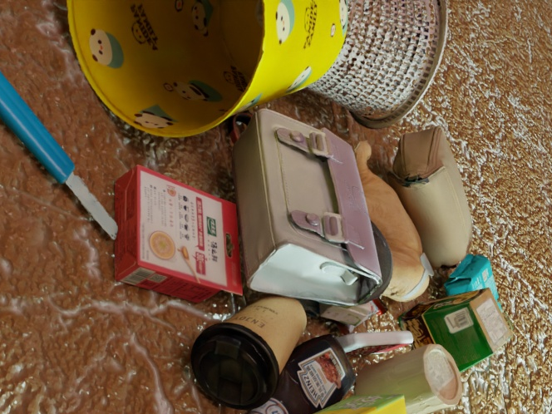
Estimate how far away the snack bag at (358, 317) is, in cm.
97.1
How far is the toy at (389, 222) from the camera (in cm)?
104.5
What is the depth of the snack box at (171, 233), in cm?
77.7
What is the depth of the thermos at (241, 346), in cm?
77.7
